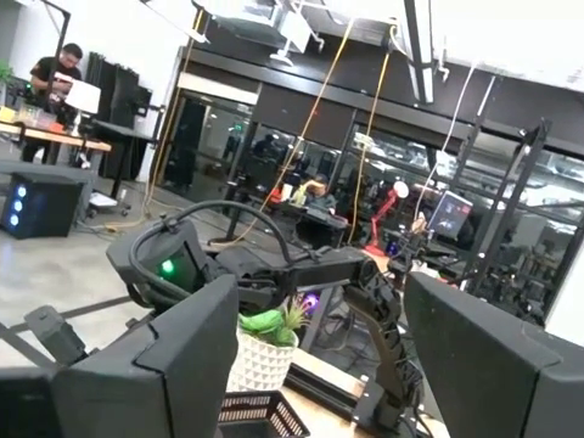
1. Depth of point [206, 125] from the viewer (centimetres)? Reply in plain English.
From where the picture was taken, point [206, 125] is about 509.5cm away.
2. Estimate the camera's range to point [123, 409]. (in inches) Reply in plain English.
In camera coordinates, point [123, 409] has a depth of 1.9in.
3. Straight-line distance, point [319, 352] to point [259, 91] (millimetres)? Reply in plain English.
A straight line from point [319, 352] to point [259, 91] would be 3470mm long.
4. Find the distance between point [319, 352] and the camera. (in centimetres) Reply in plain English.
In camera coordinates, point [319, 352] has a depth of 268.8cm.
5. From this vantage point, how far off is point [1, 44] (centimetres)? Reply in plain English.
Point [1, 44] has a depth from the camera of 405.1cm.
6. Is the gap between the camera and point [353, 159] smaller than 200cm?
No.
